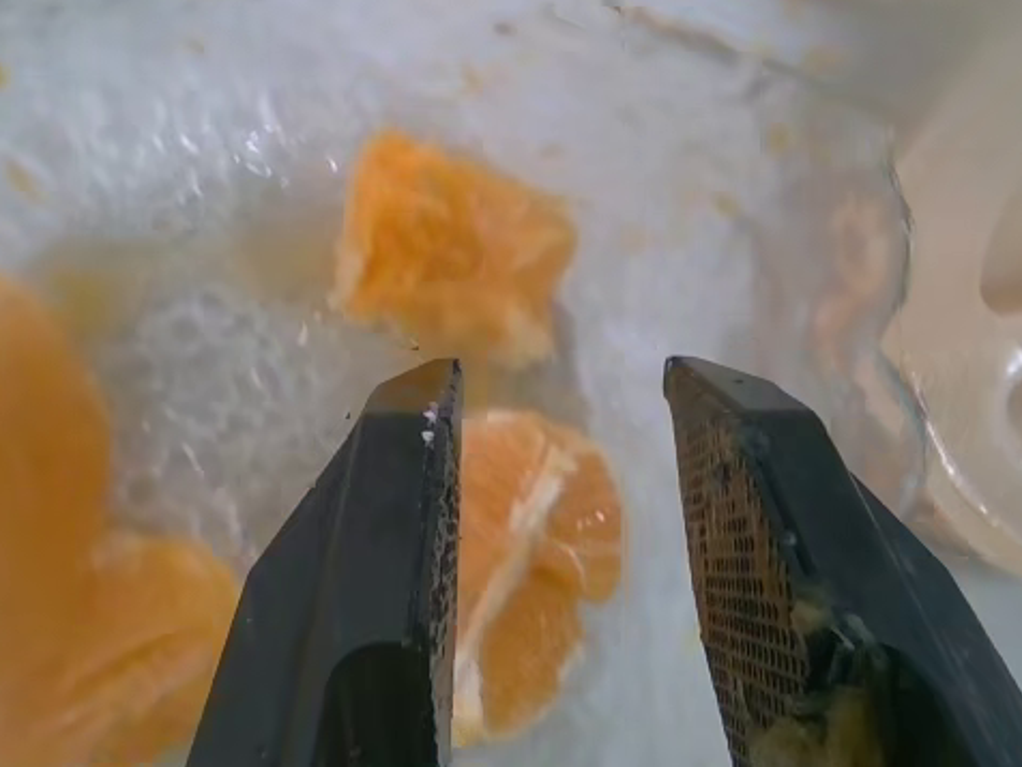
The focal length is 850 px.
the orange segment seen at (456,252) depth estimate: 16.3 centimetres
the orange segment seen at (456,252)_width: 4.4 centimetres
